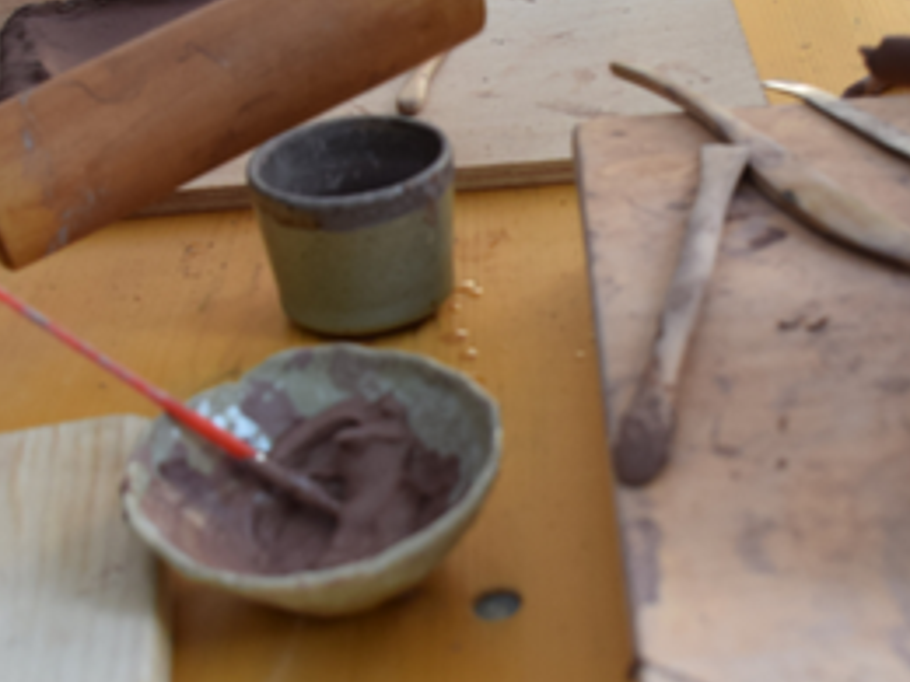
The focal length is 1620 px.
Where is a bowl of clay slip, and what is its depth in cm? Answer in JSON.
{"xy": [341, 449], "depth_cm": 57.8}
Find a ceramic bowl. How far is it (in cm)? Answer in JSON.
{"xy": [313, 393], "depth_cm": 59.3}
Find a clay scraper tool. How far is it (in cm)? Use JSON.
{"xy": [677, 323], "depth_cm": 56.4}
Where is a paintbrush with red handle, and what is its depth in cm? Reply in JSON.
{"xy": [169, 403], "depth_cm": 56.1}
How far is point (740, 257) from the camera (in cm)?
61.2
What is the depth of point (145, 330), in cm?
72.0
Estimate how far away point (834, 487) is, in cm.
49.8
